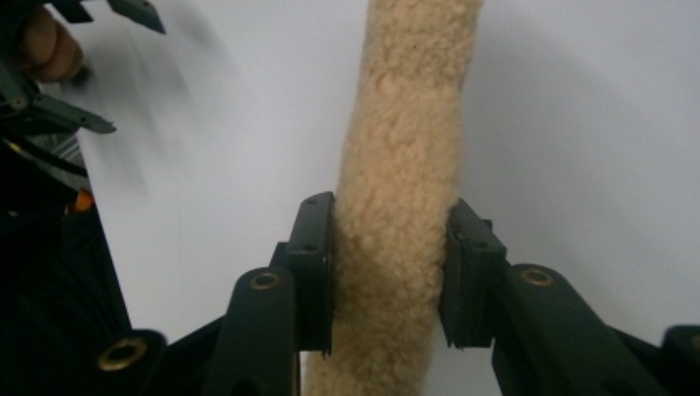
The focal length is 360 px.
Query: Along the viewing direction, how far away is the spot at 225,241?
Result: 0.246 metres
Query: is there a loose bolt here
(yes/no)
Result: No
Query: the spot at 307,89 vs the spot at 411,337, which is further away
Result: The spot at 307,89
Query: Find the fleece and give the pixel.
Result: 405,124
